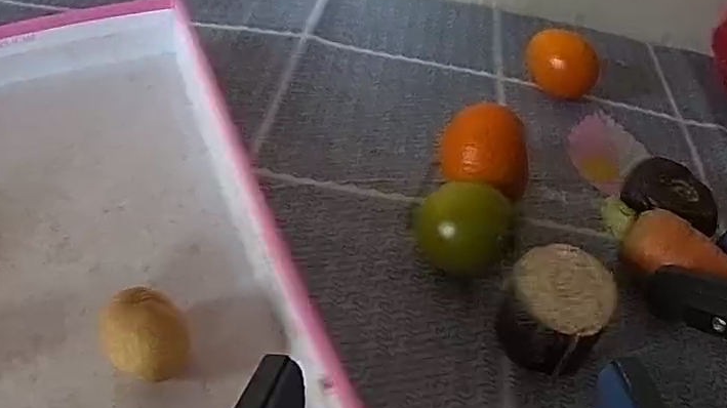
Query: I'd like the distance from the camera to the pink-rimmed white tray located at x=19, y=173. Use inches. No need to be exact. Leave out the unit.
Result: 8
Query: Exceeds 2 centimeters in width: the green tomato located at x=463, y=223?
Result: yes
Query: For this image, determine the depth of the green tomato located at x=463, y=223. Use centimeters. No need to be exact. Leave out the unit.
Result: 21
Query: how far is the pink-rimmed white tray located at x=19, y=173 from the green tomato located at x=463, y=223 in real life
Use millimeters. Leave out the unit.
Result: 176
